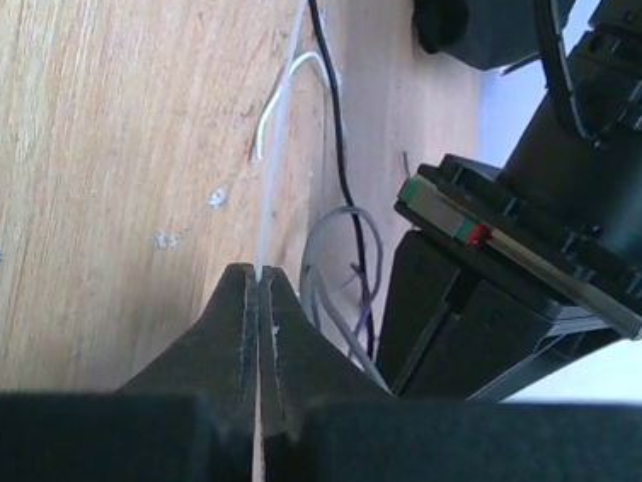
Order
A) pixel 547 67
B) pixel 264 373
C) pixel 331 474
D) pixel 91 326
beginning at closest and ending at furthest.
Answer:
1. pixel 331 474
2. pixel 264 373
3. pixel 91 326
4. pixel 547 67

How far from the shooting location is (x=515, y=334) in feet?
0.629

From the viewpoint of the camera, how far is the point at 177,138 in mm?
162

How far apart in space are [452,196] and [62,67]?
0.412ft

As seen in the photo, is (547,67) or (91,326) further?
(547,67)

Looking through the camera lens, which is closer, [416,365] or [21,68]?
[21,68]

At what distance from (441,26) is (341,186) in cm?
18.3

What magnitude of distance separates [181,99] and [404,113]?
0.257m

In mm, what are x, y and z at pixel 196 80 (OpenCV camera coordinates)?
(-32, -41, 169)

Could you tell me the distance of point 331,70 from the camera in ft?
0.884

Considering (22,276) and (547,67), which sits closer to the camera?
(22,276)

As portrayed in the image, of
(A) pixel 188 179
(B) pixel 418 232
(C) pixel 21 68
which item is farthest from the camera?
(B) pixel 418 232

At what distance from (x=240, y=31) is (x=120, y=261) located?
0.285 ft

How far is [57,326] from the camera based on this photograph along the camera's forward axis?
12.3 cm

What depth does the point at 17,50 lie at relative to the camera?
0.366 ft

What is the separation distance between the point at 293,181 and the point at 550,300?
3.69 inches

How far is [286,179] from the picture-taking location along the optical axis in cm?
22.9

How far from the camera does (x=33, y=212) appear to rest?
117 mm

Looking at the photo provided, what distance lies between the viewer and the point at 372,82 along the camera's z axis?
1.094 ft

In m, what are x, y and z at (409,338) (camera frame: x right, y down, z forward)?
(0.027, 0.030, 0.212)

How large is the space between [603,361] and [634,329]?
500 millimetres

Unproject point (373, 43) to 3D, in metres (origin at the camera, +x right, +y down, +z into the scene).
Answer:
(0.027, -0.100, 0.336)

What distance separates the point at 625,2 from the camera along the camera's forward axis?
200 millimetres
